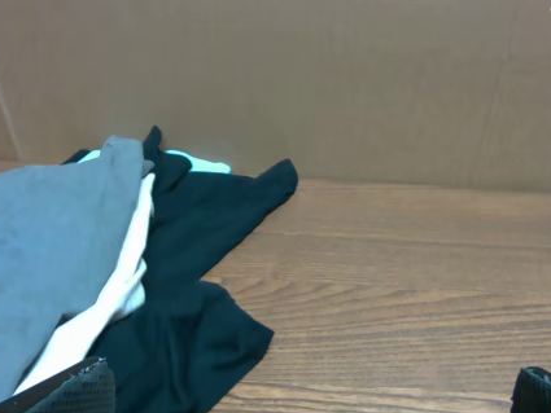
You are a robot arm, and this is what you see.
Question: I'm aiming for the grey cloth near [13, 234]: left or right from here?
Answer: left

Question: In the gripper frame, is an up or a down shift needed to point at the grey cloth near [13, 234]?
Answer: down

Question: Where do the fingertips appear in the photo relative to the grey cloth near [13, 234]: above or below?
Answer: below

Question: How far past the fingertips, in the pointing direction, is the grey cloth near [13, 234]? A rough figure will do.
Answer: approximately 0.23 meters

